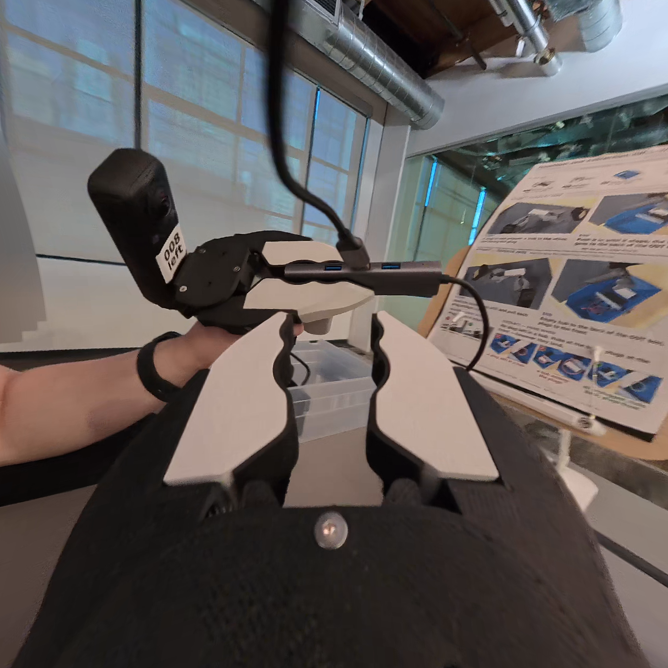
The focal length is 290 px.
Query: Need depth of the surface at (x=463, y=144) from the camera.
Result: 286.4 centimeters
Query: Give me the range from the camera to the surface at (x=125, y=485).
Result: 6.1 centimeters
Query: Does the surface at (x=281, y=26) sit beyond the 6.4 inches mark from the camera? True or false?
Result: false
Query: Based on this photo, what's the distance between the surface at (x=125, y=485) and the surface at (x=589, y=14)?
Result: 318.0 centimeters
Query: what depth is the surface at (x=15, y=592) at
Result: 21.2 centimeters
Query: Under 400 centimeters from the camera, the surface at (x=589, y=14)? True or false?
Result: true
